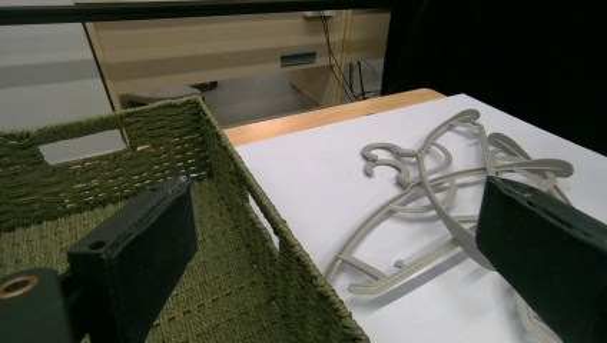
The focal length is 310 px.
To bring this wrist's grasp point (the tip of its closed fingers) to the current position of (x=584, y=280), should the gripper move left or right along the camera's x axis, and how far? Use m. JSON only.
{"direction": "right", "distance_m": 0.045}

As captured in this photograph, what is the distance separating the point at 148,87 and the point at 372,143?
1.193 meters

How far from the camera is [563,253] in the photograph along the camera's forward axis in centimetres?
6.4

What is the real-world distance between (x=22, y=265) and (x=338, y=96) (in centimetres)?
176.1

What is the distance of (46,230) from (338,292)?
317mm

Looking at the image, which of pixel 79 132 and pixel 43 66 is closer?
pixel 79 132

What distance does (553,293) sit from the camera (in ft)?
0.220

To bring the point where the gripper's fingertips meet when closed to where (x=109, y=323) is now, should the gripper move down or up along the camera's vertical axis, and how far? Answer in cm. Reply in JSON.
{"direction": "down", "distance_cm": 2.2}

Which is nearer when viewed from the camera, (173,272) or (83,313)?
(83,313)

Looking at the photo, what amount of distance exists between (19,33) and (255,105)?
1.157 meters

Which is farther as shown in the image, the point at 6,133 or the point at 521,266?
the point at 6,133

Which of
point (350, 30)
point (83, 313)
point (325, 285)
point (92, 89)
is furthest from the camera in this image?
point (350, 30)

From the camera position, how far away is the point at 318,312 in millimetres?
184

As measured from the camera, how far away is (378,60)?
1.951 metres

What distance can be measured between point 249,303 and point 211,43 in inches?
53.35

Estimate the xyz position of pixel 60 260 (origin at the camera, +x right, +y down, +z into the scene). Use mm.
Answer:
(-239, 88, 303)

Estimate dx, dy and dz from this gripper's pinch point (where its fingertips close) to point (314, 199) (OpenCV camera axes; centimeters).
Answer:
(0.4, 2.9, 29.7)

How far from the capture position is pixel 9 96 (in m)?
1.093

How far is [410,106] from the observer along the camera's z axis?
0.663m

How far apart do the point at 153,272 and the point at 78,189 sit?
0.350 metres

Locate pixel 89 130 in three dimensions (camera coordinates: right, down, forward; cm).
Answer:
(-22.8, -4.3, 32.7)

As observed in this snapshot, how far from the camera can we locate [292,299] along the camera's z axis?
226mm

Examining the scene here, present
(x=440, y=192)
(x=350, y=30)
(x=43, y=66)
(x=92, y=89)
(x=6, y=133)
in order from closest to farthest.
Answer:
(x=6, y=133) < (x=440, y=192) < (x=43, y=66) < (x=92, y=89) < (x=350, y=30)

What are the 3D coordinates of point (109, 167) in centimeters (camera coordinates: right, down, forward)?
(-22.2, -0.4, 35.3)

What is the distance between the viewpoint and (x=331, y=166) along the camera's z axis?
471 mm

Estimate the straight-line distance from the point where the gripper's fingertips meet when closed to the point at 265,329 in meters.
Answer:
0.199

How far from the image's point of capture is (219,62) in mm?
1452
